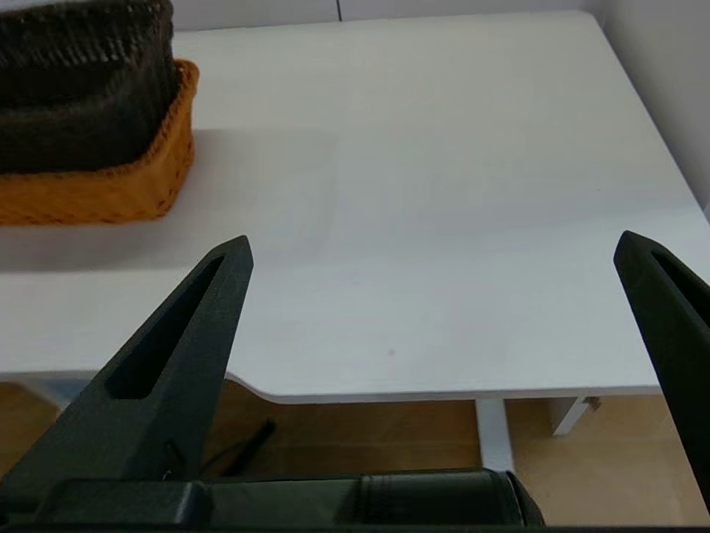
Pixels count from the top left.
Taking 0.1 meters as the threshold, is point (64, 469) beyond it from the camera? no
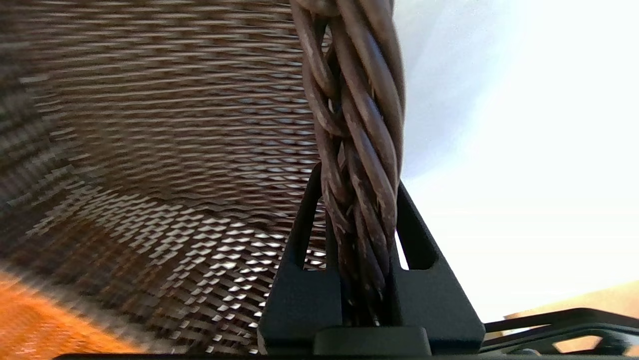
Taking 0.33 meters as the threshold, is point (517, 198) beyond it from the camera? no
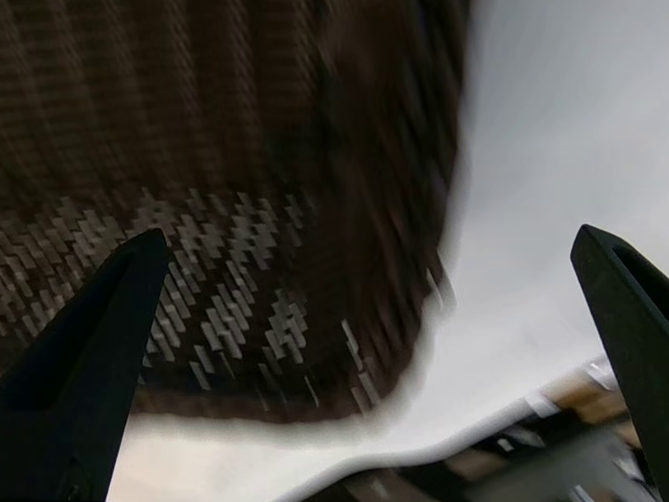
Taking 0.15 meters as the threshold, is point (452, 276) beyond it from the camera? yes
